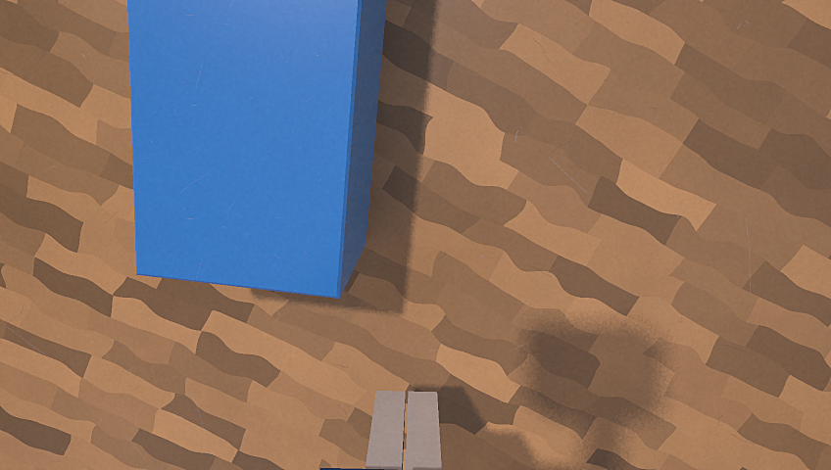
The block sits 10cm from the gripper's fingertips.
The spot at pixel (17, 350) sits 17cm from the gripper's fingertips.
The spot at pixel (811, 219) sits 16cm from the gripper's fingertips.
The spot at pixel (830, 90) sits 18cm from the gripper's fingertips.
